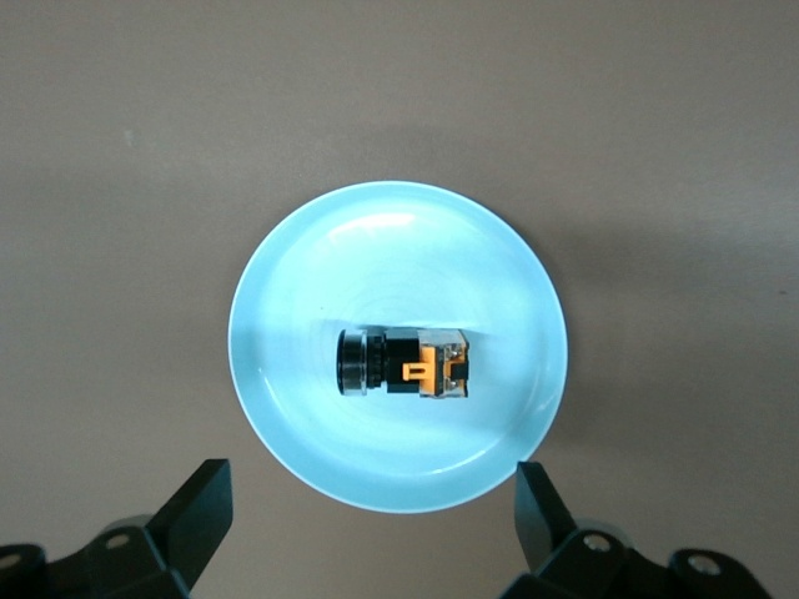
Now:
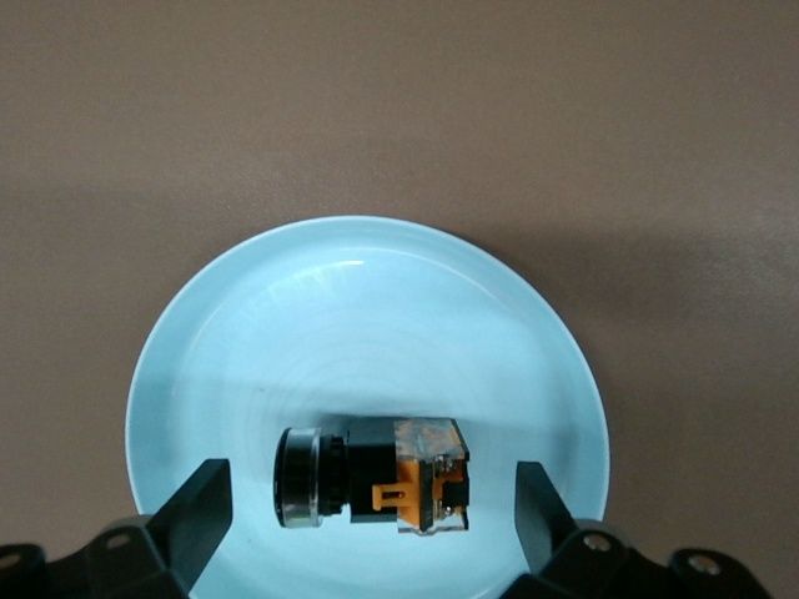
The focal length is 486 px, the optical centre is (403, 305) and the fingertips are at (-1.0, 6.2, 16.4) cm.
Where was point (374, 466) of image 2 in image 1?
[404, 353]
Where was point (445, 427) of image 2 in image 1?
[453, 333]
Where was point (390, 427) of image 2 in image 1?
[414, 331]
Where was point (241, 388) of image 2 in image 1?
[308, 305]
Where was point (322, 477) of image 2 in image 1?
[369, 361]
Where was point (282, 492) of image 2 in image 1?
[343, 369]
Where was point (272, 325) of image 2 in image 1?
[331, 260]
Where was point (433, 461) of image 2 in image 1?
[445, 347]
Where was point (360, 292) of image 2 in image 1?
[396, 238]
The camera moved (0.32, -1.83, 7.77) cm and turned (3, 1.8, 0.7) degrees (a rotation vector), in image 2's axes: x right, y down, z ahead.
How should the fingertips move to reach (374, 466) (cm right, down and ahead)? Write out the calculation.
Match in image 1: (404, 353)
Lens distortion: small
Without the rotation = (404, 353) rotated by (-3, -1.8, -0.7) degrees = (389, 379)
Disparity in y = 379 - 466 = -87 px
Pixels from centre = 379 - 305 = 74 px
Depth = (focal length · move down - pixels from centre · move ahead) / disparity = (486 · (-1.83) - 74 · 7.77) / (-87) = (-889.38 - 574.98) / (-87) = -1464.36 / (-87) = 16.8 cm
Right of the camera = (x - centre x) · depth / focal length = (374 - 403) · 16.8 / 486 = -1.0 cm
Down from the camera = (y - centre y) · depth / focal length = (466 - 305) · 16.8 / 486 = 5.6 cm
Offset = (right, down, depth) - fingertips = (-1.0, 5.6, 16.8) - (-1.0, 6.2, 16.4) = (0.0, -0.6, 0.4) cm
Would the fingertips close on that exact spot? yes
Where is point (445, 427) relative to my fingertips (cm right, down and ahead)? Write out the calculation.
Match in image 1: (453, 333)
Lens distortion: small
Without the rotation = (453, 333) rotated by (-3, -1.8, -0.7) degrees = (438, 358)
Disparity in y = 358 - 427 = -69 px
Pixels from centre = 358 - 305 = 53 px
Depth = (focal length · move down - pixels from centre · move ahead) / disparity = (486 · (-1.83) - 53 · 7.77) / (-69) = (-889.38 - 411.81) / (-69) = -1301.19 / (-69) = 18.9 cm
Right of the camera = (x - centre x) · depth / focal length = (445 - 403) · 18.9 / 486 = 1.6 cm
Down from the camera = (y - centre y) · depth / focal length = (427 - 305) · 18.9 / 486 = 4.7 cm
Offset = (right, down, depth) - fingertips = (1.6, 4.7, 18.9) - (-1.0, 6.2, 16.4) = (2.6, -1.5, 2.5) cm
Would the fingertips close on that exact spot? no
